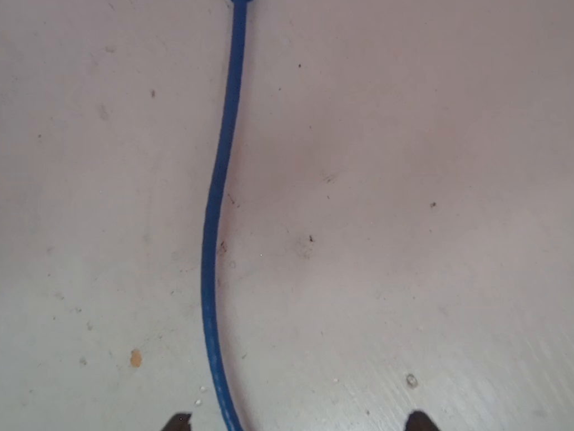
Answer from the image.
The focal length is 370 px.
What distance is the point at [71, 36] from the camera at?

Looks like 18.3 centimeters.

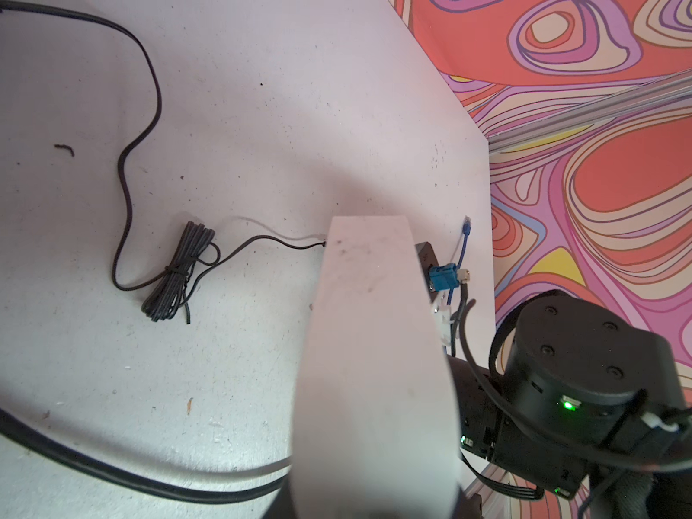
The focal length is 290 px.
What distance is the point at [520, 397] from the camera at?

Looks like 15.8 centimeters.

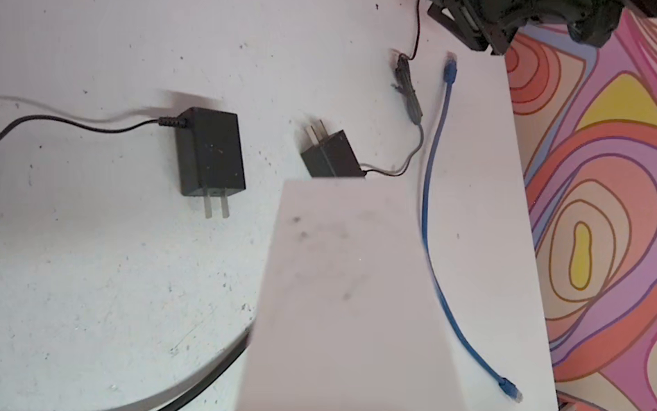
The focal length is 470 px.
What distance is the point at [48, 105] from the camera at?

Looks like 26.5 centimeters.

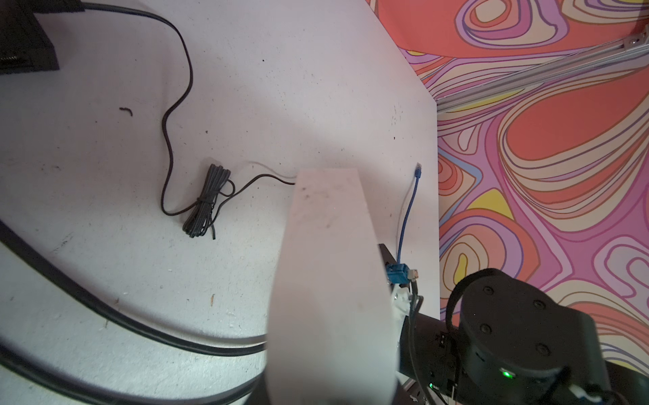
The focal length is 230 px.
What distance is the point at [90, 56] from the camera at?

Looks like 15.6 centimeters.

